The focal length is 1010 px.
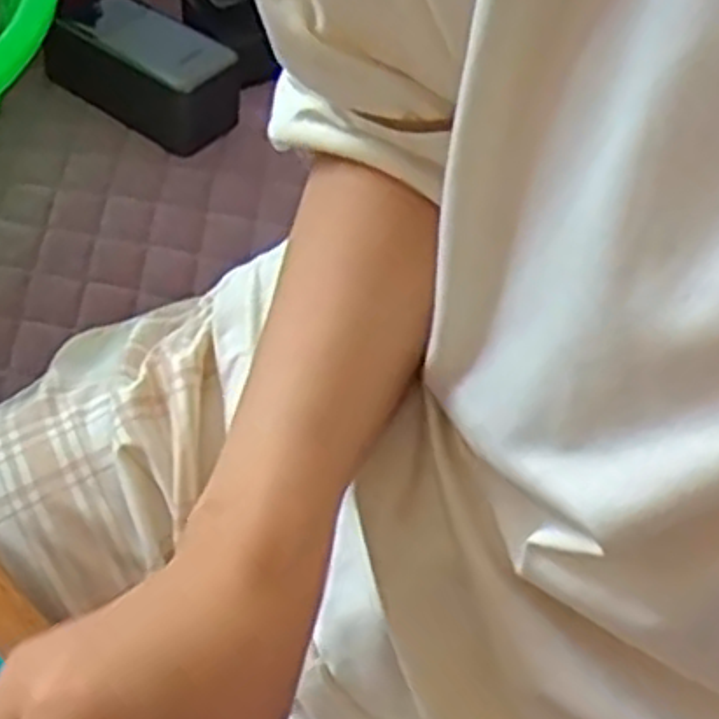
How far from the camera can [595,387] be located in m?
0.252

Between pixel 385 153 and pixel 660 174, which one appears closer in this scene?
pixel 660 174

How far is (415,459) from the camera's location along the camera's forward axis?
0.349 m

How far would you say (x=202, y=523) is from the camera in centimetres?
28.9

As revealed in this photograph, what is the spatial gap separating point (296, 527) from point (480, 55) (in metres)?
0.132

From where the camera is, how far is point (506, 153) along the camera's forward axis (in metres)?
0.262

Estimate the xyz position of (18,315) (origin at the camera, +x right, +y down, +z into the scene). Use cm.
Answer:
(-18.6, -2.4, 53.0)

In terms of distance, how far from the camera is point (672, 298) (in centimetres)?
23.0

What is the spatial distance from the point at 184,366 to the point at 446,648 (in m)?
0.162

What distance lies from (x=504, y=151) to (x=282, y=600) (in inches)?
5.06

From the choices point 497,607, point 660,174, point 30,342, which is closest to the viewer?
point 660,174

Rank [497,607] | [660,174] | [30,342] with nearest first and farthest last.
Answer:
[660,174], [497,607], [30,342]

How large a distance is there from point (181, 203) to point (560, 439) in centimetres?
36.8

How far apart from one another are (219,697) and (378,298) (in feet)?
0.443

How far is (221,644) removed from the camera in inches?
9.92

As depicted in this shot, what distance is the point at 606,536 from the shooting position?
261 millimetres

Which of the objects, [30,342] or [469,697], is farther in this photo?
[30,342]

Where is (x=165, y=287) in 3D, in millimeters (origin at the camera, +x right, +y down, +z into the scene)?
(-109, -40, 556)

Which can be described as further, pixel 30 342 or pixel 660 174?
pixel 30 342

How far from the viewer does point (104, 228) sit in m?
0.562

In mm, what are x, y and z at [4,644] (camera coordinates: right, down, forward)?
(-123, 99, 329)

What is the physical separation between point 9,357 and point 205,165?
173 mm

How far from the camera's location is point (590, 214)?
242 millimetres
